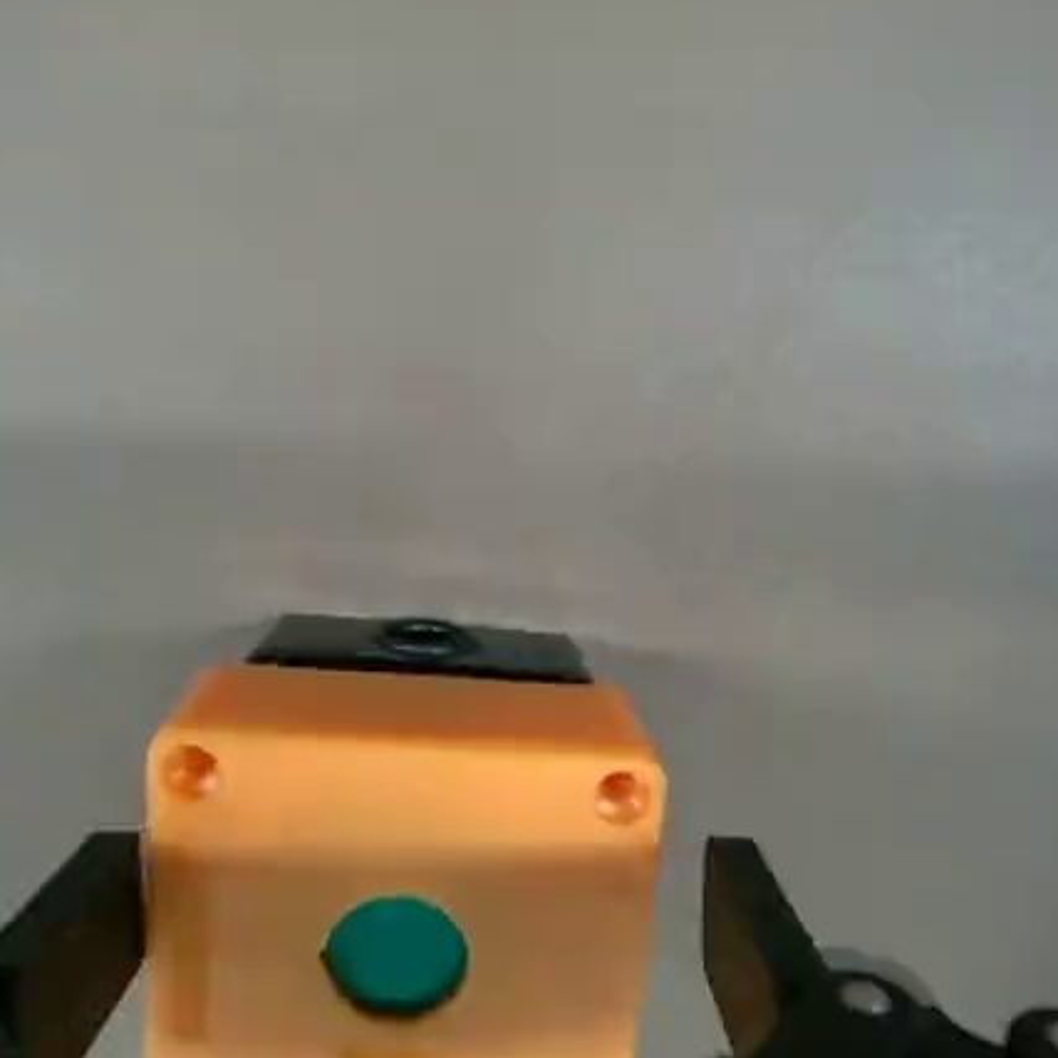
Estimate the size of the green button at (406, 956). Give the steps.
True span: about 2.0 cm
Opposite edges: (323, 956), (467, 956)
Span in pixels = 467 - 323 = 144 px
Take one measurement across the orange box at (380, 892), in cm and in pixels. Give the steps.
True span: about 7.2 cm
Opposite edges: (146, 891), (651, 895)
Span in pixels = sqrt((651 - 146)^2 + (895 - 891)^2) = 505 px
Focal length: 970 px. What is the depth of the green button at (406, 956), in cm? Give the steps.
Depth = focal length * true span / span in pixels = 970 * 2.0 / 144 = 13.5 cm
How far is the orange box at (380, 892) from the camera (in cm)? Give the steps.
Depth = focal length * true span / span in pixels = 970 * 7.2 / 505 = 13.8 cm
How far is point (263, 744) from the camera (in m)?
0.134
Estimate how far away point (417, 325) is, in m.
0.209
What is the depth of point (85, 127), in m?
0.201
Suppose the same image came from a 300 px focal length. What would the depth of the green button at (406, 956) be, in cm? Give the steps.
Depth = focal length * true span / span in pixels = 300 * 2.0 / 144 = 4.2 cm
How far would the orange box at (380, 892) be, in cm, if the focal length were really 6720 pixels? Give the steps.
Depth = focal length * true span / span in pixels = 6720 * 7.2 / 505 = 95.8 cm
